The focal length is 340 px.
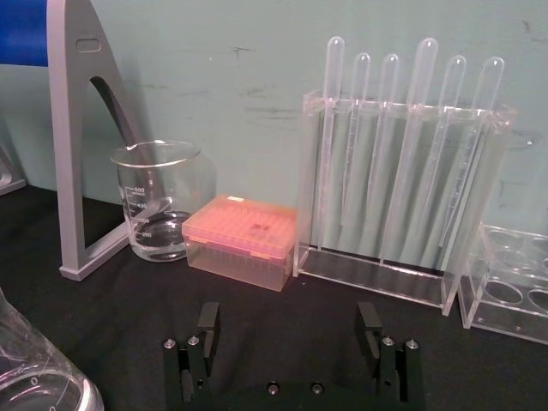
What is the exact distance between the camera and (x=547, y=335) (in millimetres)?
290

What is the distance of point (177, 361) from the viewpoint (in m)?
0.13

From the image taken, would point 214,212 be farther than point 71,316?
Yes

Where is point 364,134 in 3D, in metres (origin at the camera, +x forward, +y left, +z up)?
(0.337, -0.091, 0.071)

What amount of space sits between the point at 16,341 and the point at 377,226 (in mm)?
325

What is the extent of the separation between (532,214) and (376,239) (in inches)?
5.84

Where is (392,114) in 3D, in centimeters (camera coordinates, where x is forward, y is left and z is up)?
(30.2, -10.6, 8.2)

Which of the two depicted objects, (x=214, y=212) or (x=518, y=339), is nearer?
(x=518, y=339)

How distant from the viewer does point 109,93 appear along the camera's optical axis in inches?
13.99

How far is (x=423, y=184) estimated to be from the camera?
33.8 centimetres

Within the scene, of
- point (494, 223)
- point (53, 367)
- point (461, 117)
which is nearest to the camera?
point (53, 367)

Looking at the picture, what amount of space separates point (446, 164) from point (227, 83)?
0.793 feet

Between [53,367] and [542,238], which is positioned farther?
[542,238]

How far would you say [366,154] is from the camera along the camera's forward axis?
1.136 ft

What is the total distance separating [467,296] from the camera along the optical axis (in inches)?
12.39

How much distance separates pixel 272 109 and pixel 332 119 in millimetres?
85

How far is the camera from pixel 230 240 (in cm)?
34.0

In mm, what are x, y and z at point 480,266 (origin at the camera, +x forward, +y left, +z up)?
(307, -189, -56)

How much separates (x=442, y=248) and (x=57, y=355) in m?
0.35

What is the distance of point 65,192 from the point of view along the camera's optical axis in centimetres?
32.8

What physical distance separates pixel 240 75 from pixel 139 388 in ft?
1.00

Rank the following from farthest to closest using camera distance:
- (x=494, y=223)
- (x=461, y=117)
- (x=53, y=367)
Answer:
(x=494, y=223) > (x=461, y=117) > (x=53, y=367)

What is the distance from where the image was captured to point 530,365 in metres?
0.27
